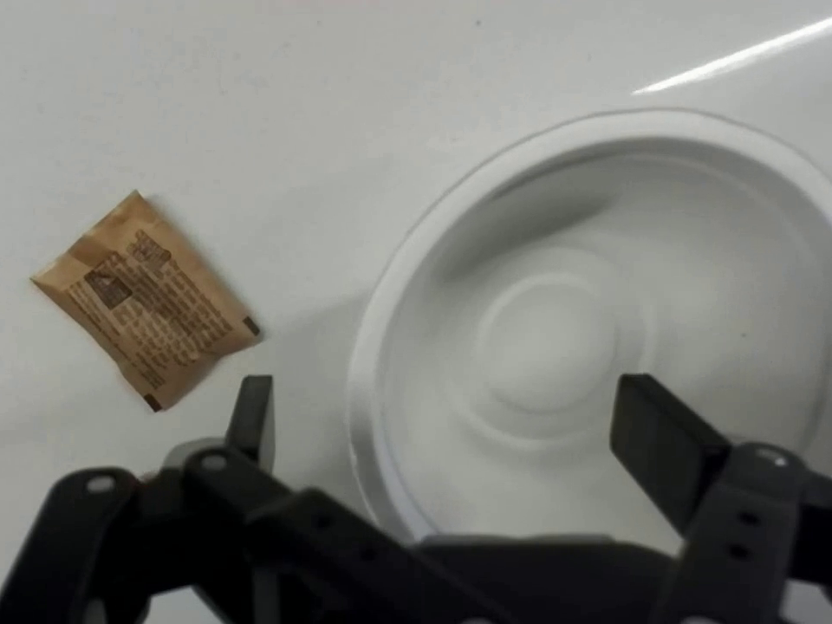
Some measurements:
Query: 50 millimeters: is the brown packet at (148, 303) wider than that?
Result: yes
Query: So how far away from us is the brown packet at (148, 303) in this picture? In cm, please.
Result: Somewhere near 21.0 centimeters.
